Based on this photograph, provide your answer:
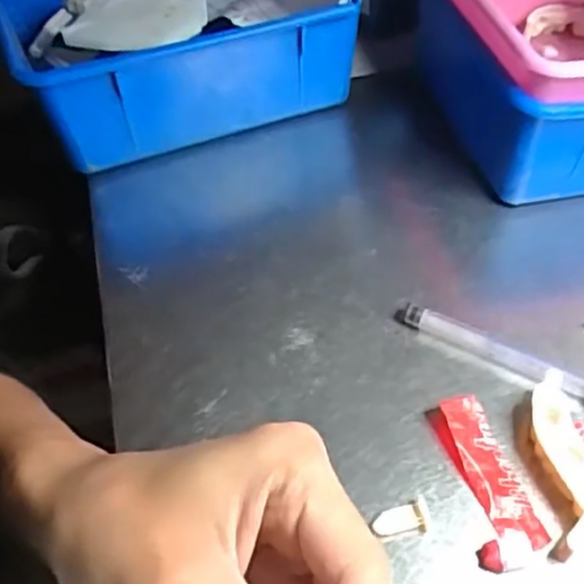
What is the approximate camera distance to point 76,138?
0.36m

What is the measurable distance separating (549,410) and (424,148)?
0.19 metres

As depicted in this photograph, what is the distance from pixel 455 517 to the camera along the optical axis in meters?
0.25

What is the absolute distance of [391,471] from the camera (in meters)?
0.26

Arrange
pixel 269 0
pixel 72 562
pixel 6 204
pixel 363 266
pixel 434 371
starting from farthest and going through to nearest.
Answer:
pixel 6 204 > pixel 269 0 > pixel 363 266 > pixel 434 371 > pixel 72 562

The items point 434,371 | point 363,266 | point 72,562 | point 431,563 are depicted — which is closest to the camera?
point 72,562

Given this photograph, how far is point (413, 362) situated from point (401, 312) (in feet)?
0.08

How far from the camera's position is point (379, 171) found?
392 mm

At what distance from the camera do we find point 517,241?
0.35 meters

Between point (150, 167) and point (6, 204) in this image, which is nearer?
point (150, 167)

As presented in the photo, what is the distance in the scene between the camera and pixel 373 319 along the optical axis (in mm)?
311

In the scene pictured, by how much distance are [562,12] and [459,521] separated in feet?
1.06

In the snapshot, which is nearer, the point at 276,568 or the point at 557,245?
the point at 276,568

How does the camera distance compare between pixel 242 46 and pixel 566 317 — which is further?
pixel 242 46

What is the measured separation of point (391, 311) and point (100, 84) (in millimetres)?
172

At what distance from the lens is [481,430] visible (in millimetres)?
267

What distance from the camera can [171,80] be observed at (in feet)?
1.22

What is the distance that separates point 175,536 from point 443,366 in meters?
0.15

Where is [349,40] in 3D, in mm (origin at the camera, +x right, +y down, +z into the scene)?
(32, -134, 387)

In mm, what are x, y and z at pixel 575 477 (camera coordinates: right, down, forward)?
(99, 65, 241)

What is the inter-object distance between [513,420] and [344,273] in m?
0.10

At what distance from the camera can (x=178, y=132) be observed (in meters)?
0.39

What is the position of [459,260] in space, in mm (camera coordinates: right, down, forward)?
(79, -15, 333)
